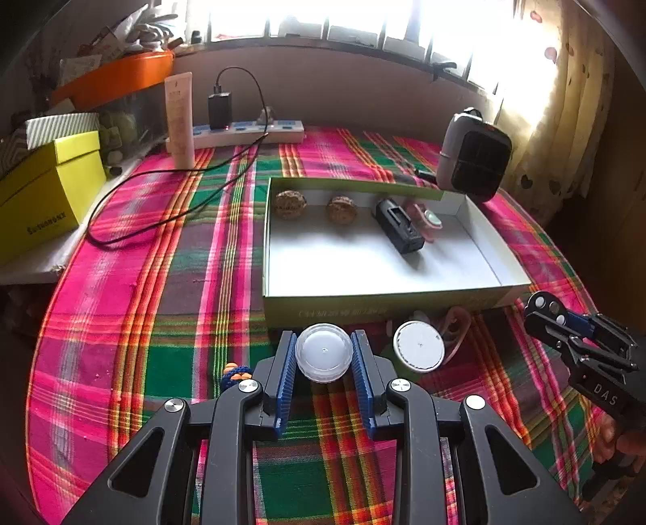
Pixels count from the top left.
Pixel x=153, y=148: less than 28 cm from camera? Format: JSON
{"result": false}
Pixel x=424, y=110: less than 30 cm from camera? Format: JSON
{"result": false}
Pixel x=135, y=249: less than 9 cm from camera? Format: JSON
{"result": false}
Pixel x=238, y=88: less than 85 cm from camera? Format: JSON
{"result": true}
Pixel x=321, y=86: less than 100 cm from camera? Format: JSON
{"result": true}
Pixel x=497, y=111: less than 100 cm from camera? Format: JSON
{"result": true}
